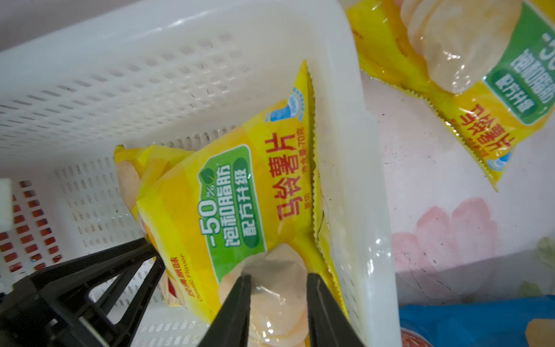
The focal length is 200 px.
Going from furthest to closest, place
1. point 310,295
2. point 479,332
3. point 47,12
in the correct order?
point 47,12
point 479,332
point 310,295

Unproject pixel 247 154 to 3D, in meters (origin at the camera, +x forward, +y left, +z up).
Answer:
(0.112, 0.017, 0.010)

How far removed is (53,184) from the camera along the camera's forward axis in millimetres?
226

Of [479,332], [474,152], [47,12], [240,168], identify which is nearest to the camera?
[240,168]

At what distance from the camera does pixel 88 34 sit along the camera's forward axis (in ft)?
0.298

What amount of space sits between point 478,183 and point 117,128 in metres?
0.329

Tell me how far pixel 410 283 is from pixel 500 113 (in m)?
0.165

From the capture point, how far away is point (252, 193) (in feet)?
0.367

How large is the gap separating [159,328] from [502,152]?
13.71 inches

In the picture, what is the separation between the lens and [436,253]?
200 millimetres

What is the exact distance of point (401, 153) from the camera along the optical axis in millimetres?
184

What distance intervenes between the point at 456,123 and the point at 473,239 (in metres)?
0.127

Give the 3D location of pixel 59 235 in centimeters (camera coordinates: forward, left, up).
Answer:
(22.7, 24.7, -6.5)

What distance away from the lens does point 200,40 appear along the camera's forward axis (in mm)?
97

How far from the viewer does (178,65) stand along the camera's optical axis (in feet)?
0.370

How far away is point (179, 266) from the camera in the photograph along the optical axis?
0.424 ft

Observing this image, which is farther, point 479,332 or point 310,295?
point 479,332

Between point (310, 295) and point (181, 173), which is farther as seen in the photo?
point (181, 173)

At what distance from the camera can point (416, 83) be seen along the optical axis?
13.4 centimetres

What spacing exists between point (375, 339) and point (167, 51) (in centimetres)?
17.3

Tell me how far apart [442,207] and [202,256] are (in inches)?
8.40

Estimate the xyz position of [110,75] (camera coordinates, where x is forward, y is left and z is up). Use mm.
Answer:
(109, 92, 50)

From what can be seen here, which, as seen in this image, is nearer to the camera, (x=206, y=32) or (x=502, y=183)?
(x=206, y=32)
